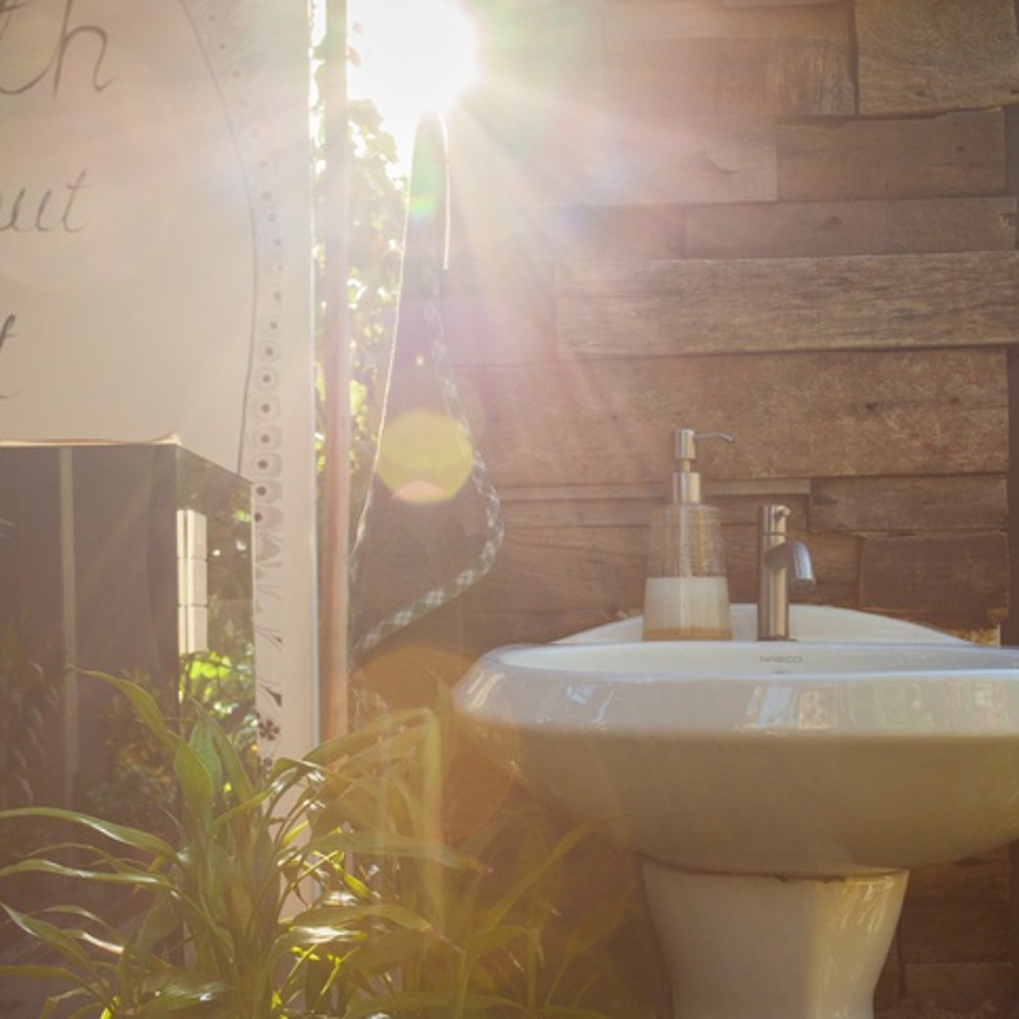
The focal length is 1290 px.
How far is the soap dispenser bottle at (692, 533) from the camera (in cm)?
146.8
